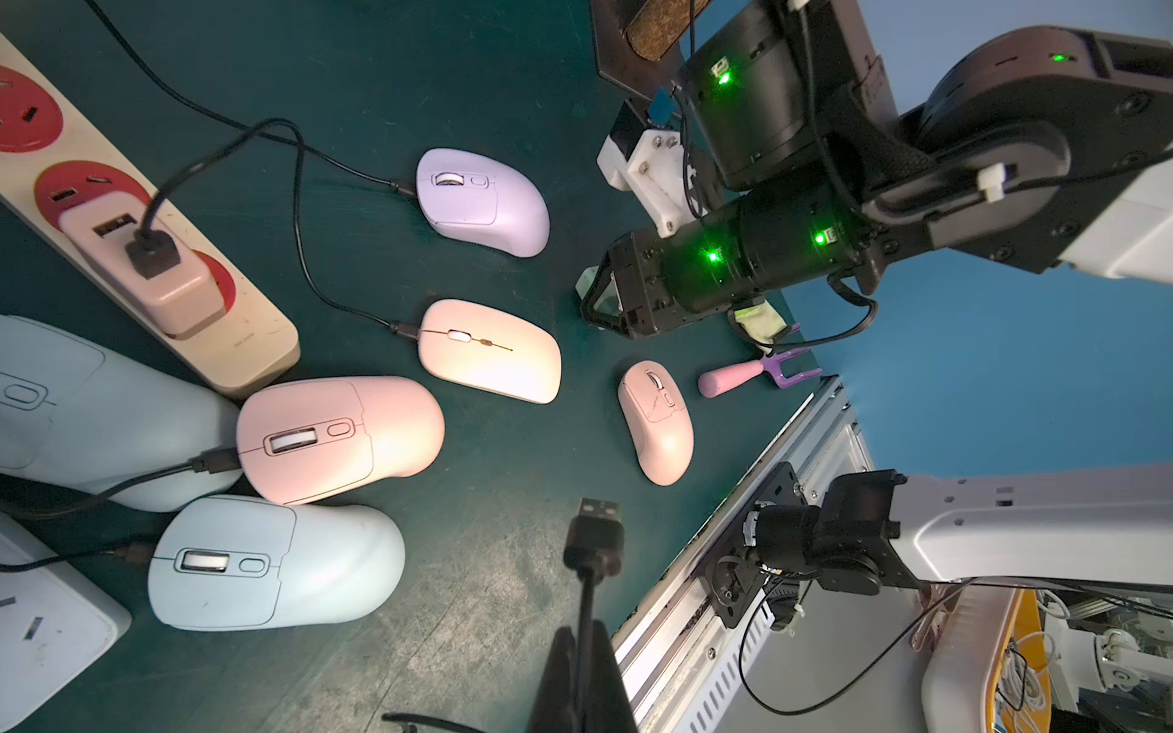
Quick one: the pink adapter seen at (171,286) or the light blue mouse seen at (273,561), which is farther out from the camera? The light blue mouse, by depth.
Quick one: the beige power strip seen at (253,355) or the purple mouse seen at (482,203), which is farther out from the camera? The purple mouse, by depth.
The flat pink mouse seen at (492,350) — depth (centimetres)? I'd say 28.7 centimetres.
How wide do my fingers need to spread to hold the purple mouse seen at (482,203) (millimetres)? Roughly 60 millimetres.
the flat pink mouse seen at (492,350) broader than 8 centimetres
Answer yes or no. no
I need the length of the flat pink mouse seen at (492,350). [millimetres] Estimated 105 millimetres.
